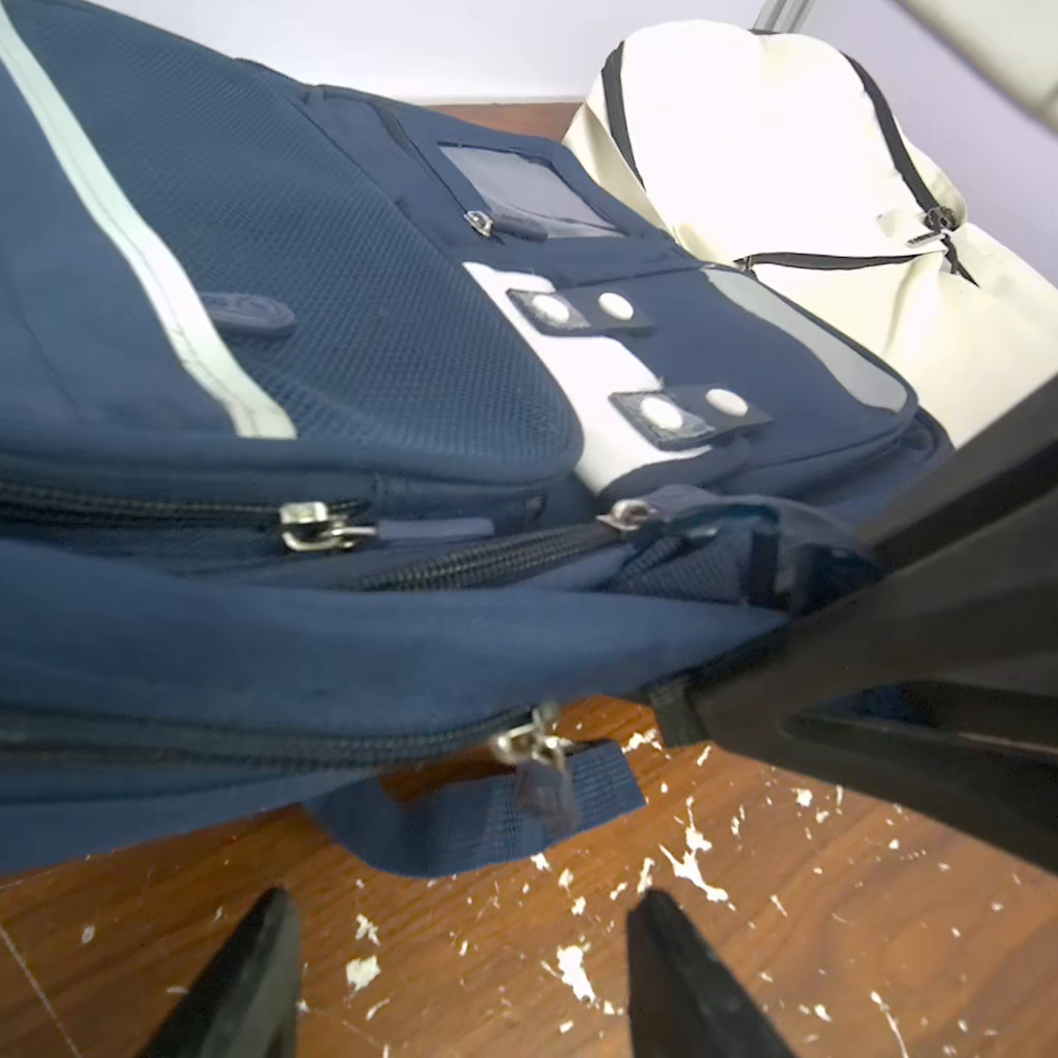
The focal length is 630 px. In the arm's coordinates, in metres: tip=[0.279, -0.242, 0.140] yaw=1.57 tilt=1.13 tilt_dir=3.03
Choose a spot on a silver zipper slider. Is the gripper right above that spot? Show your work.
Silver zipper slider: at (623, 516)
Spot straight below the gripper: (365, 946)
Offset right in the picture ~ 0.031 m
Offset up in the picture ~ 0.055 m
Picture right, in the arm's axes = (cos(yaw), sin(yaw)) = (cos(1.57), sin(1.57)) = (0.001, 1.000)
Picture up, in the arm's axes = (-sin(yaw), cos(yaw)) = (-1.000, 0.001)
Move = offset right * picture right + offset up * picture up = 0.031 * (0.001, 1.000) + 0.055 * (-1.000, 0.001) = (-0.055, 0.031) m
Target = tip + move = (0.279, -0.242) + (-0.055, 0.031) = (0.224, -0.211) m
Length of the move = sqrt((-0.055)**2 + 0.031**2) = 0.063 m
Lined up (within 0.02 m)? 0.063 >= 0.02, so no
